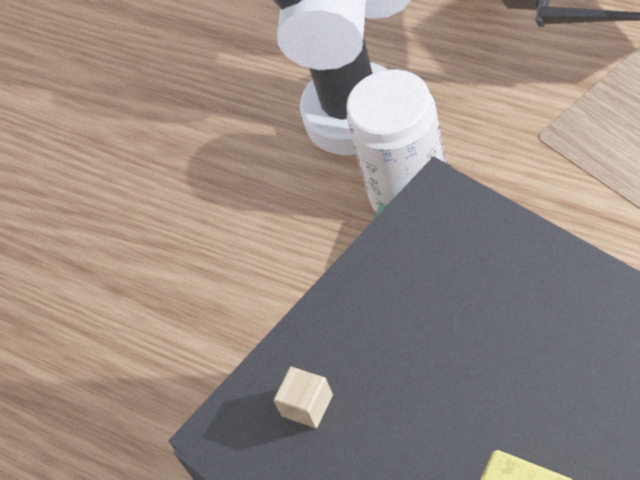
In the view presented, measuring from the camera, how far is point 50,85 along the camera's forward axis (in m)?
1.433

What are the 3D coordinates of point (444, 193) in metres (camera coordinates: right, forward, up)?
(0.087, 0.836, 0.032)

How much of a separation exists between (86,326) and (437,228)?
0.524 m

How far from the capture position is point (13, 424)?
1.177 metres

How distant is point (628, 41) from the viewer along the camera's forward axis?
1288 mm

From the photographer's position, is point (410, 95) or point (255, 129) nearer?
point (410, 95)

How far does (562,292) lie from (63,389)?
1.952 feet

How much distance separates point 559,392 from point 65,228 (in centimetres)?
71.7

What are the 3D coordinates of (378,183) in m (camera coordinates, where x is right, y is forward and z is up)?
(0.057, 1.163, 0.055)

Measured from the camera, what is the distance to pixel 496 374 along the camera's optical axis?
75.0 cm

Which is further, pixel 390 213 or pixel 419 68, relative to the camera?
pixel 419 68

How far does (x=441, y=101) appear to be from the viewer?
129.5cm

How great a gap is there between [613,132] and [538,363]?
1.753 ft

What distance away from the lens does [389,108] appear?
3.641 ft

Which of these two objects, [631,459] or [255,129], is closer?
[631,459]

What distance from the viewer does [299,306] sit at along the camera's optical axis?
80.7cm

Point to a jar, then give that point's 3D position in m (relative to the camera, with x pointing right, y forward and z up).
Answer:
[392, 131], at (0.066, 1.095, 0.099)

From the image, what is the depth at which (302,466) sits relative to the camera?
74.2cm
